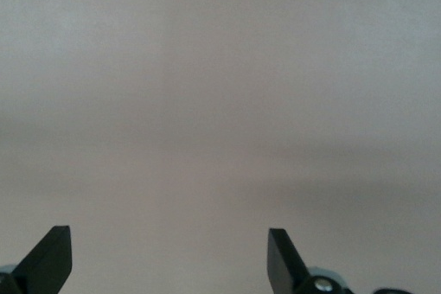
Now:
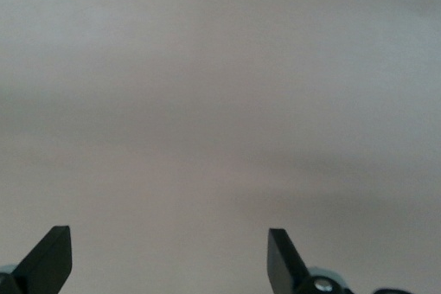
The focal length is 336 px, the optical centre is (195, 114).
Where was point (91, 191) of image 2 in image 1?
[74, 195]
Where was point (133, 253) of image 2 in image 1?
[121, 253]
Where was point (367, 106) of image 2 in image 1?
[341, 89]
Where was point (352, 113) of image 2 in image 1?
[326, 97]
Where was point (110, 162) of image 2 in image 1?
[90, 165]
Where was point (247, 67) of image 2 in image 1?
[217, 59]
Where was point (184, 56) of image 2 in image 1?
[153, 53]
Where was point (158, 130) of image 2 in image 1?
[135, 129]
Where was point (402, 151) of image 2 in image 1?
[380, 131]
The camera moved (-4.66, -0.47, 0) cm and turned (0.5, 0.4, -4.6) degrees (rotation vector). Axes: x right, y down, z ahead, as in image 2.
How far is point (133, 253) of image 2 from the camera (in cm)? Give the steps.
Same point in image 1: (121, 253)
Lens distortion: small
Corrected for the turn = (121, 253) rotated by (-0.5, -0.4, 4.6) degrees = (107, 250)
Disparity in x = 107 - 133 = -26 px
Pixels from centre = 107 - 195 = -88 px
Depth = (focal length * move right - pixels from centre * move ahead) / disparity = (336 * (-4.66) - (-88) * 0) / (-26) = (-1565.76 - 0) / (-26) = -1565.76 / (-26) = 60.2 cm
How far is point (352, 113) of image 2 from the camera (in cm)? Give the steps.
Same point in image 1: (326, 97)
Lens distortion: small
Corrected for the turn = (326, 97) rotated by (-0.5, -0.4, 4.6) degrees = (324, 110)
Disparity in x = 324 - 352 = -28 px
Pixels from centre = 324 - 195 = 129 px
Depth = (focal length * move right - pixels from centre * move ahead) / disparity = (336 * (-4.66) - 129 * 0) / (-28) = (-1565.76 - 0) / (-28) = -1565.76 / (-28) = 55.9 cm
